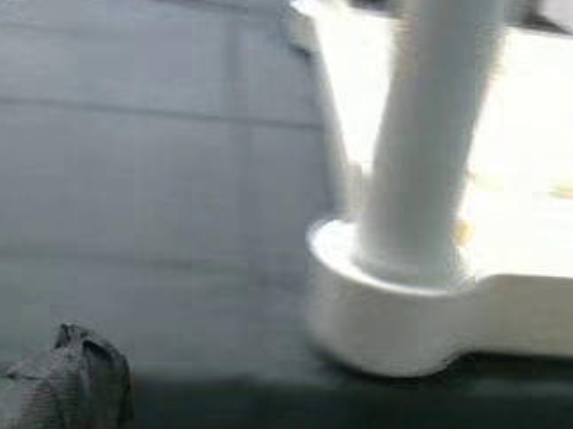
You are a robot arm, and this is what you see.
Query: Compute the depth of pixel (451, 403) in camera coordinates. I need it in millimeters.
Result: Pixel (451, 403) sits about 228 mm away.
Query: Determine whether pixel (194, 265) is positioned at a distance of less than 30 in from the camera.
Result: yes
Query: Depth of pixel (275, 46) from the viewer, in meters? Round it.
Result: Roughly 0.69 m.
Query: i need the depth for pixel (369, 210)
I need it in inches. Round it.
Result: 9 in from the camera.
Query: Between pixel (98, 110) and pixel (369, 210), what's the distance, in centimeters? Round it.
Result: Just about 28 cm.
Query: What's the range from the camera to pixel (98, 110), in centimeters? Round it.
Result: I'd estimate 46 cm.
